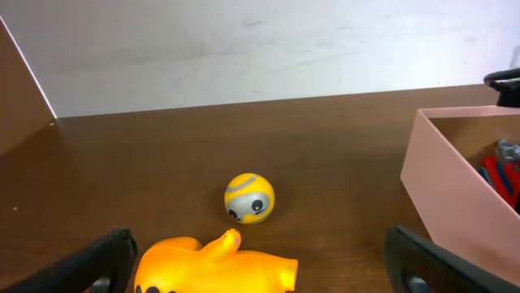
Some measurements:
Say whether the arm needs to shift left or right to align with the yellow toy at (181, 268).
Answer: left
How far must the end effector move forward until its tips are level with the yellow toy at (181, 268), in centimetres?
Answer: 7.7
